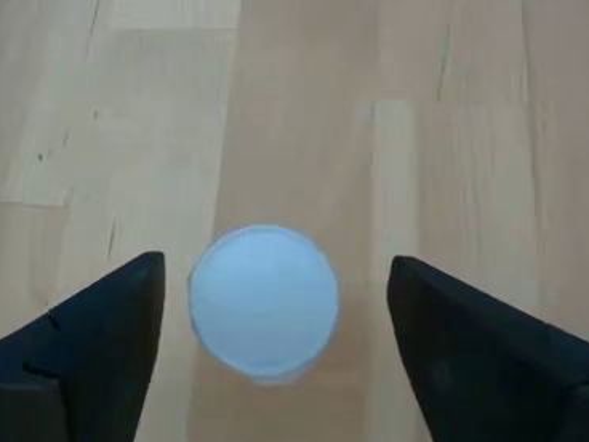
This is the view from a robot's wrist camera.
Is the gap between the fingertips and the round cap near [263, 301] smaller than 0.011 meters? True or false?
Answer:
false
